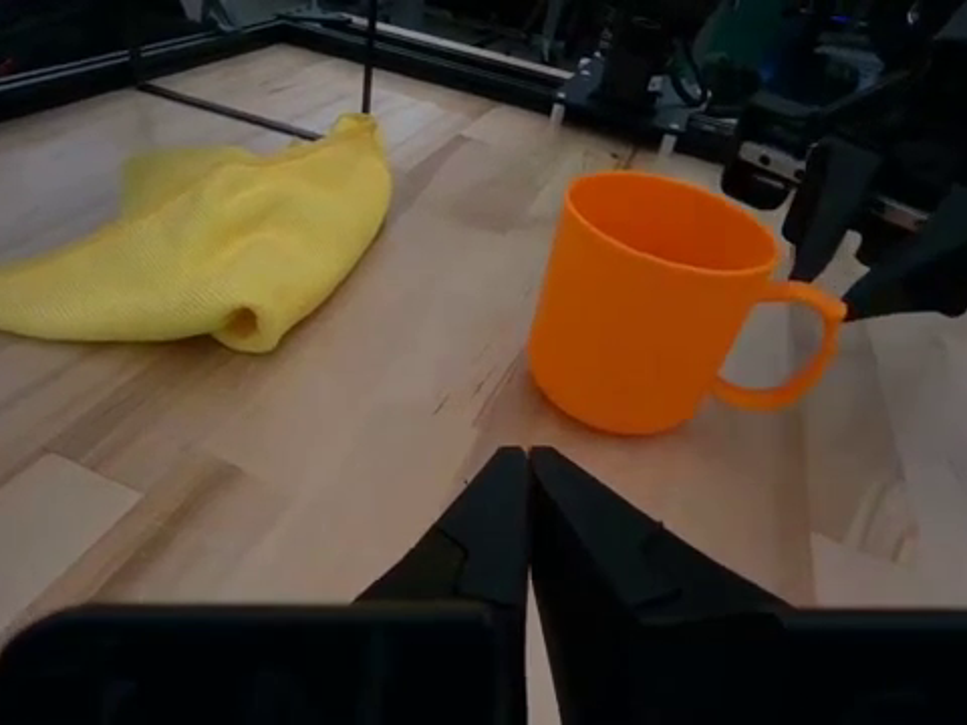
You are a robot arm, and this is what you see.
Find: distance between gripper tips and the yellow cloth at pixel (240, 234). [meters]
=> approx. 0.253 meters
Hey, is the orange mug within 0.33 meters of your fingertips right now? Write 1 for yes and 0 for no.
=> 1
